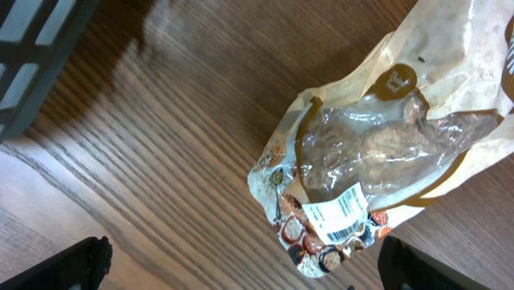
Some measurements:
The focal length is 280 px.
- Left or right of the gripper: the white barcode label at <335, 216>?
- Right
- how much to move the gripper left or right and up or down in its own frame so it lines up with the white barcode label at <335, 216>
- Right: 6.1 centimeters, down: 4.3 centimeters
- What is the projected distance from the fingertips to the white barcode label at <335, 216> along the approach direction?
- Approx. 7.2 centimeters
